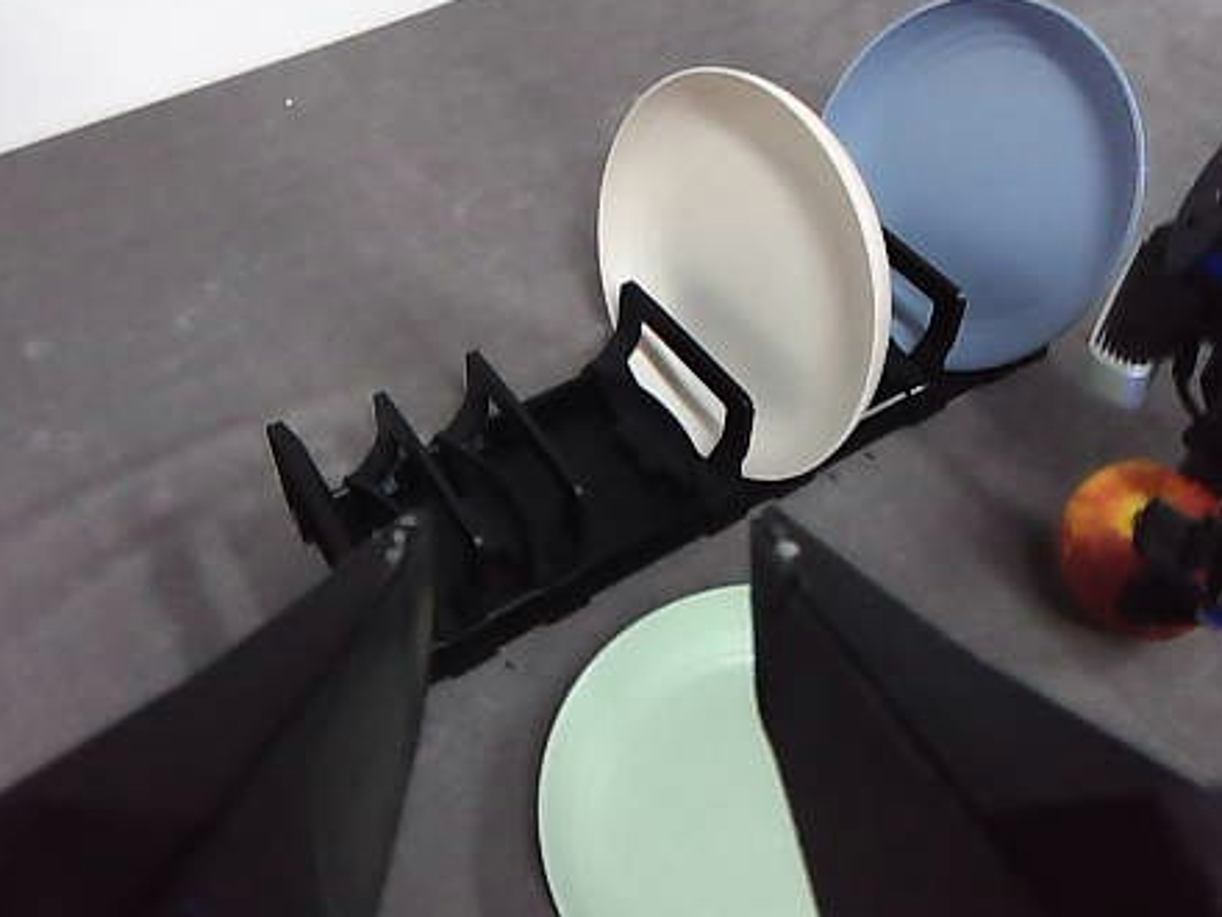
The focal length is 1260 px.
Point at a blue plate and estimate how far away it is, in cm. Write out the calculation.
Position in the image: (990, 115)
Endpoints: (928, 5), (1083, 313)
Size in the image = √((1083 - 928)² + (313 - 5)²) = 345 px
True size ≈ 18.5 cm
Distance from the camera = focal length × true size / size in the image = 1260 × 18.5 / 345 = 67.6 cm
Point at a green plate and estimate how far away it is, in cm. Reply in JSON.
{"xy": [667, 832], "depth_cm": 51.8}
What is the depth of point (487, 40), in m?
0.944
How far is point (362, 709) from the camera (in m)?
0.102
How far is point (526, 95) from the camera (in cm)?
89.2
